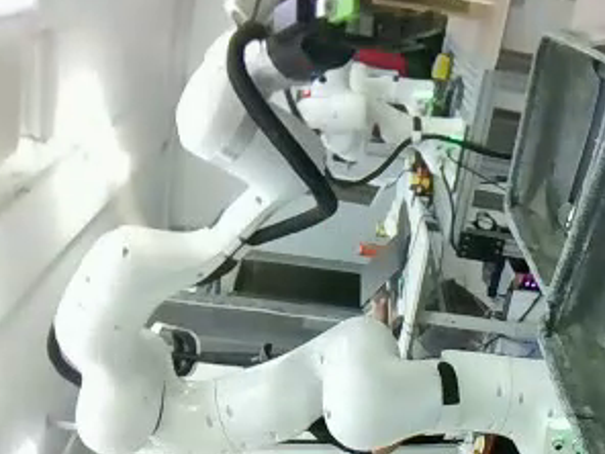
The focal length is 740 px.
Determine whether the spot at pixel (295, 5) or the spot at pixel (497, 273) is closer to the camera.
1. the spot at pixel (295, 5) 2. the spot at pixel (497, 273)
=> 1.
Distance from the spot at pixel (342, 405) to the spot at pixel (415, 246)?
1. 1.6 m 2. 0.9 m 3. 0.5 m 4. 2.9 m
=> 1.
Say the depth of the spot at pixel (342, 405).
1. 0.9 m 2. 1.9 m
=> 1.
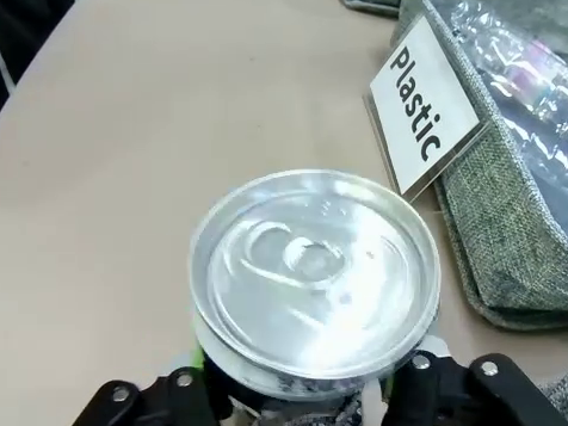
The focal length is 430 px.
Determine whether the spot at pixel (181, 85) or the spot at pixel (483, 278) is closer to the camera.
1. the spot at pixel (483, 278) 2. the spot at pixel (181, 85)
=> 1.
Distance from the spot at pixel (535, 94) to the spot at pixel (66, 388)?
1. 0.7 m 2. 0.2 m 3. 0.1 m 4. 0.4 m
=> 4.
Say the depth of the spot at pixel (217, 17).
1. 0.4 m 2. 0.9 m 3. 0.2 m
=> 1.
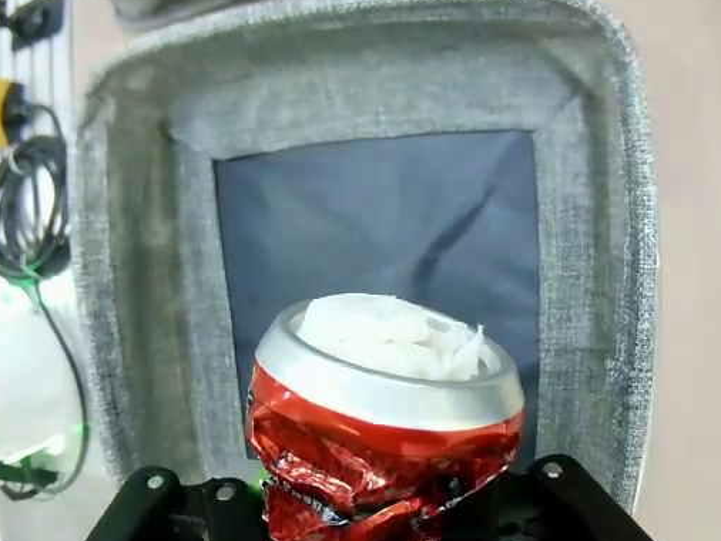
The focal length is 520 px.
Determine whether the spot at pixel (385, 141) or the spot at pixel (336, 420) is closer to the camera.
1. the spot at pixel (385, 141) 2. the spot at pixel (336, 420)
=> 2.
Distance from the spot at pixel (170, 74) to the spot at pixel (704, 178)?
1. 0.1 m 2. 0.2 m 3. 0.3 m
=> 3.
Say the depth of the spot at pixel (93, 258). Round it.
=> 0.2 m
